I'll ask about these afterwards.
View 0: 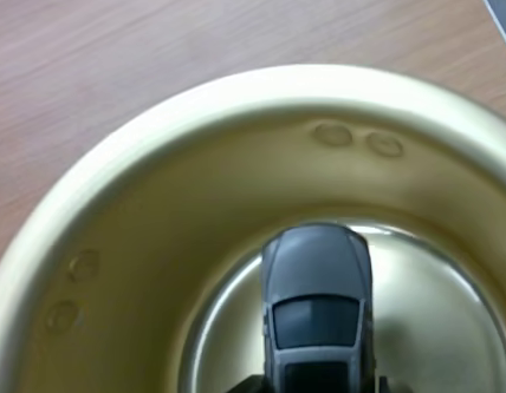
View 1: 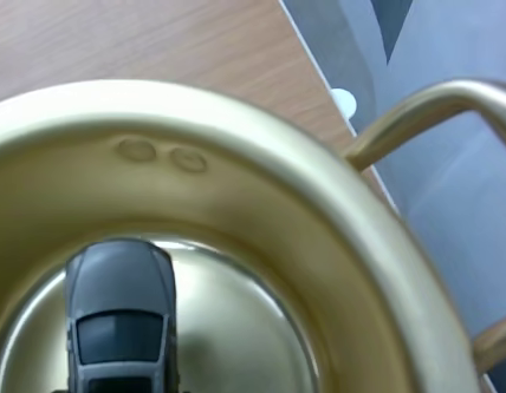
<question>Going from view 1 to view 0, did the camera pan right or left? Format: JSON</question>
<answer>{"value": "left"}</answer>
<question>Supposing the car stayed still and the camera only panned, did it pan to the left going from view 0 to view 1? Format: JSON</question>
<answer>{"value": "no"}</answer>
